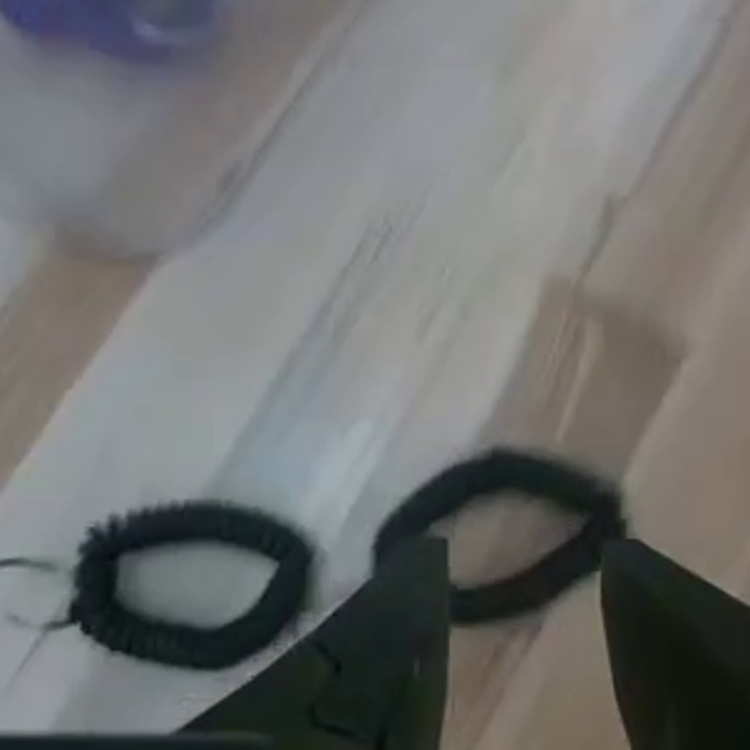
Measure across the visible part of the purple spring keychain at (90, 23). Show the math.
Physical size ≈ 5.6 cm
Endpoints: (11, 23), (214, 23)
Size in pixels = 214 − 11 = 203 px
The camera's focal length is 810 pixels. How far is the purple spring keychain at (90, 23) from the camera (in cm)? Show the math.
Depth = focal length × physical size ÷ size in pixels = 810 × 5.6 ÷ 203 = 22.3 cm
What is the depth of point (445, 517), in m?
0.200
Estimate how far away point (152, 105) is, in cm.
22.8
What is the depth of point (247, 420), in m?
0.207
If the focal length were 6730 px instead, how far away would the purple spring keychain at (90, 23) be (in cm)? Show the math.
Depth = focal length × physical size ÷ size in pixels = 6730 × 5.6 ÷ 203 = 185.7 cm
